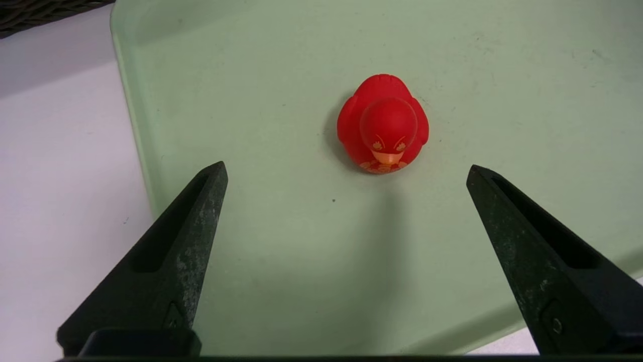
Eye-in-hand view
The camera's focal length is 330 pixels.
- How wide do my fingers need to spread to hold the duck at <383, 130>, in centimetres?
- approximately 4.5 centimetres
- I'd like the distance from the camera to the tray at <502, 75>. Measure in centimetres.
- approximately 19.3 centimetres
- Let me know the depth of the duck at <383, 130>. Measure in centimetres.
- approximately 14.0 centimetres
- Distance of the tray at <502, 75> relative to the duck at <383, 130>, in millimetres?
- approximately 106 millimetres
